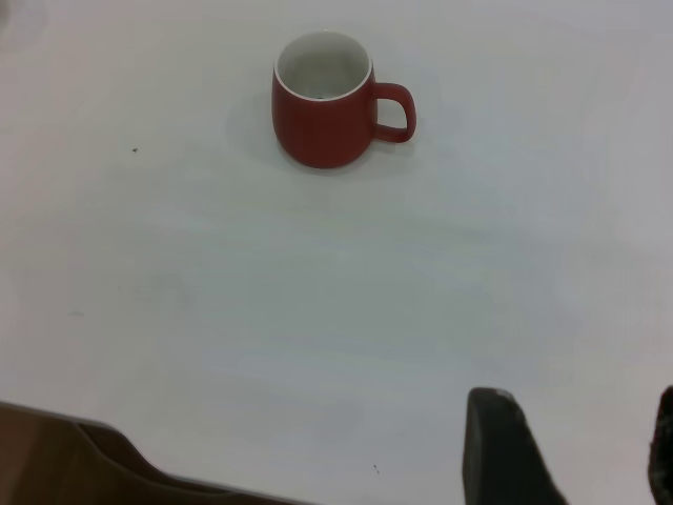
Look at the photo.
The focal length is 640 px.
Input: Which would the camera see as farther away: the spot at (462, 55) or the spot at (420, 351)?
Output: The spot at (462, 55) is further away.
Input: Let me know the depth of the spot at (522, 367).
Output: Approximately 48.2 cm.
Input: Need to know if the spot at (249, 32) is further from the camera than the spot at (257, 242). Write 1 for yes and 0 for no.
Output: 1
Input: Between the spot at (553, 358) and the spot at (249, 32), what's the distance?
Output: Estimated: 43.5 cm.
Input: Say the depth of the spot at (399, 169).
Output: I'd say 57.3 cm.
